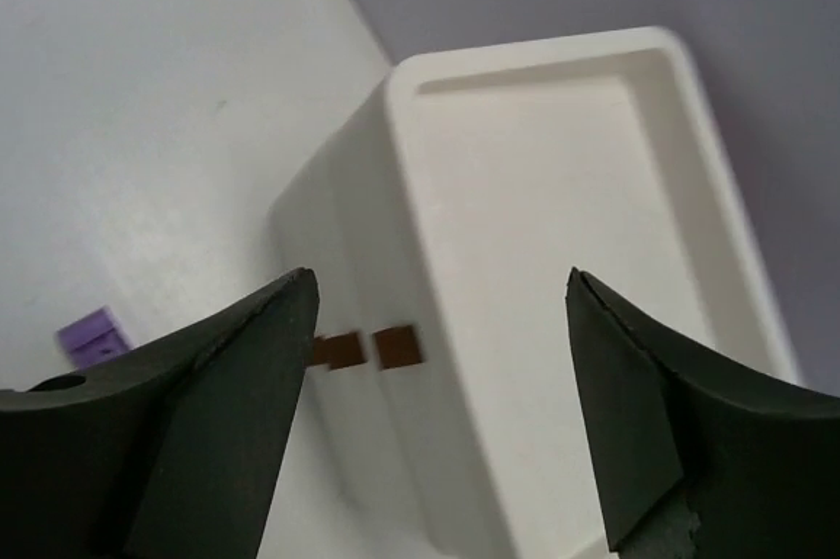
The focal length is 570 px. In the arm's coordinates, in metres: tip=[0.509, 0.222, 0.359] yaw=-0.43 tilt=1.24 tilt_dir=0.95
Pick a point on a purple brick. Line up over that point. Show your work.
Purple brick: at (95, 336)
Spot straight below the gripper: (235, 354)
Error right in the image: about -0.093 m
Error up in the image: about 0.006 m
Image right, in the arm's axes = (cos(yaw), sin(yaw)) = (cos(-0.43), sin(-0.43)) = (0.909, -0.417)
Image up, in the arm's axes = (-sin(yaw), cos(yaw)) = (0.417, 0.909)
Move = error right * image right + error up * image up = -0.093 * (0.909, -0.417) + 0.006 * (0.417, 0.909) = (-0.082, 0.044) m
Target = tip + move = (0.509, 0.222) + (-0.082, 0.044) = (0.427, 0.266) m
Distance to move = sqrt((-0.082)^2 + 0.044^2) = 0.093 m
Lined up to begin with (within 0.02 m)? 0.093 >= 0.02, so no
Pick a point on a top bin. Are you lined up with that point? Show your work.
Top bin: at (582, 240)
Spot straight below the gripper: (235, 354)
Error right in the image: about 0.142 m
Error up in the image: about 0.057 m
Image right, in the arm's axes = (cos(yaw), sin(yaw)) = (cos(-0.43), sin(-0.43)) = (0.909, -0.417)
Image up, in the arm's axes = (-sin(yaw), cos(yaw)) = (0.417, 0.909)
Move = error right * image right + error up * image up = 0.142 * (0.909, -0.417) + 0.057 * (0.417, 0.909) = (0.153, -0.007) m
Target = tip + move = (0.509, 0.222) + (0.153, -0.007) = (0.662, 0.215) m
Distance to move = sqrt(0.153^2 + (-0.007)^2) = 0.153 m
Lined up (within 0.02 m)? 0.153 >= 0.02, so no
